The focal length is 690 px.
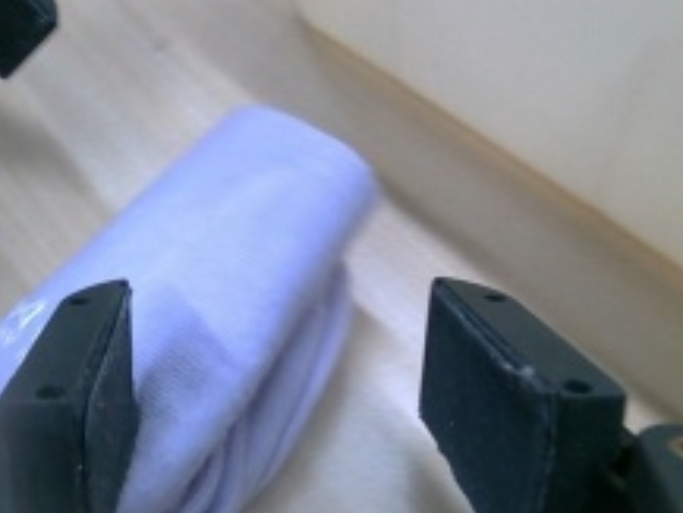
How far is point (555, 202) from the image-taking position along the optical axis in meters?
0.158

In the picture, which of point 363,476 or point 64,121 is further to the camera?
point 64,121

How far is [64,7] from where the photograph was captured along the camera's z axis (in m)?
0.216

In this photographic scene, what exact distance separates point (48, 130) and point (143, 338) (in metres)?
0.109

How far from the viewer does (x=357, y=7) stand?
17.0cm

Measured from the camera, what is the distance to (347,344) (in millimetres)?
140

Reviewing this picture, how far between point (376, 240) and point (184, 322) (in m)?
0.063

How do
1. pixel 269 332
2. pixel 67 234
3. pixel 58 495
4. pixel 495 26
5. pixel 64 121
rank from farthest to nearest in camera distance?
pixel 64 121 > pixel 67 234 > pixel 495 26 > pixel 269 332 > pixel 58 495

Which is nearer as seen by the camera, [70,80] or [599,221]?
[599,221]

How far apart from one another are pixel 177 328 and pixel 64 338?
0.030m

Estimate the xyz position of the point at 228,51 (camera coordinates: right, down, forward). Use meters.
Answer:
(-0.033, -0.059, 0.196)

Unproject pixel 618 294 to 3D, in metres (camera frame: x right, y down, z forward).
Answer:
(0.053, 0.008, 0.144)

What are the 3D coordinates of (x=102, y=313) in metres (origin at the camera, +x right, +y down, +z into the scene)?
(-0.029, 0.007, 0.079)

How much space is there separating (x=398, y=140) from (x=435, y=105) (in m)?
0.012

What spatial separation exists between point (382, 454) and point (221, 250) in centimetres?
4.8

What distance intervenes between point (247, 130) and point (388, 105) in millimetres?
57

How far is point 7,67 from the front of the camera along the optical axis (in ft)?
0.483

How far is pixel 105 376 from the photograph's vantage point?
7.2 cm

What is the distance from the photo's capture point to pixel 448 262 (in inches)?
5.93

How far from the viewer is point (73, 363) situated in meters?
0.069

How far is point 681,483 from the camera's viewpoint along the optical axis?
0.067 meters

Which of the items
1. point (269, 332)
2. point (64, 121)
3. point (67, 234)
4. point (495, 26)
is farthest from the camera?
point (64, 121)

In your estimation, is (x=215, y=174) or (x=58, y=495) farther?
(x=215, y=174)
